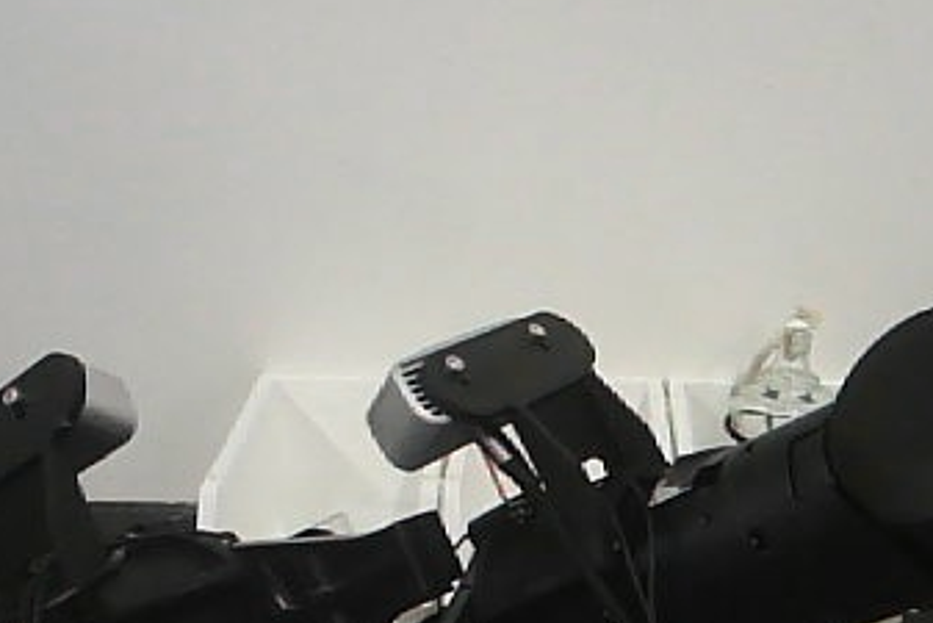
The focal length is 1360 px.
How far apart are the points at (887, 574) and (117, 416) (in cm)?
20.3
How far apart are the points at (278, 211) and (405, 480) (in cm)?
23.2
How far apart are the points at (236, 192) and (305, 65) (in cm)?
10.6
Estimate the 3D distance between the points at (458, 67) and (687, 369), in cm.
28.2
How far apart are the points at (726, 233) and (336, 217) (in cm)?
28.8
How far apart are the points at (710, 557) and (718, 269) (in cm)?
68.8
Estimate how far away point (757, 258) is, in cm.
100.9
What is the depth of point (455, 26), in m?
0.947
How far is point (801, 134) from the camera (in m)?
0.973
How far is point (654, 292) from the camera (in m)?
1.026
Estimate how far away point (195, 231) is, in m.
1.005
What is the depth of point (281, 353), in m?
1.046
